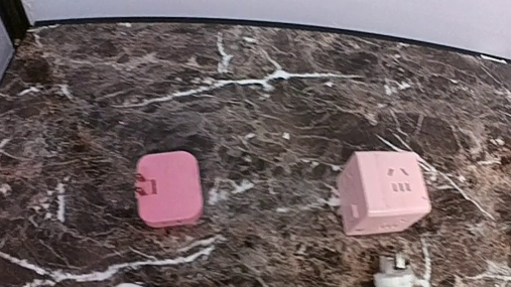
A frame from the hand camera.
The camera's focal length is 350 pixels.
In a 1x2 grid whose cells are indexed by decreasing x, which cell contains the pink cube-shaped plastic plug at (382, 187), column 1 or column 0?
column 0
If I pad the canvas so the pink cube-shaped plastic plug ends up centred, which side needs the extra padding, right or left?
right
